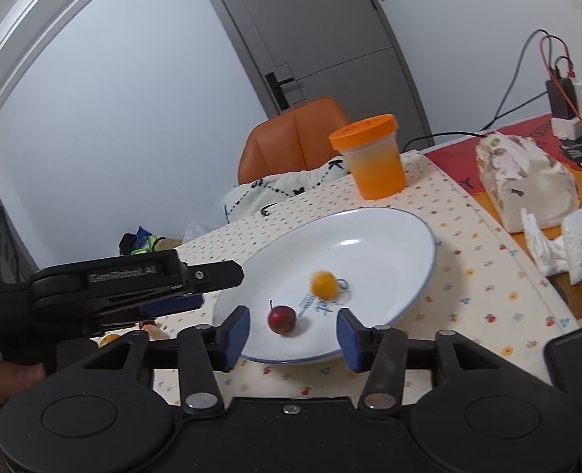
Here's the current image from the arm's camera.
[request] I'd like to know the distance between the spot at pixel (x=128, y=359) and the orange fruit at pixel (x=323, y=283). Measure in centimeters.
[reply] ~20.5 centimetres
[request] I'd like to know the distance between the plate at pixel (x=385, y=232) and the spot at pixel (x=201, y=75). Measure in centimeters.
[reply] ~170.4 centimetres
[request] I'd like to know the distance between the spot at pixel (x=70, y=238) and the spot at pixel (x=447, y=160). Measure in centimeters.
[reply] ~265.4 centimetres
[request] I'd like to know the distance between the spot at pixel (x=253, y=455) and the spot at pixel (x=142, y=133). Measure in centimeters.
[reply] ~204.3 centimetres
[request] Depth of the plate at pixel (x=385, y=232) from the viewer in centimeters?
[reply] It's about 29.0 centimetres away.
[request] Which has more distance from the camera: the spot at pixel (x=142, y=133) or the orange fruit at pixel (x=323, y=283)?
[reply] The spot at pixel (x=142, y=133), it's more distant.
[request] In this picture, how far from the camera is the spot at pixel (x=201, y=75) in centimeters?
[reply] It's 156.3 centimetres away.
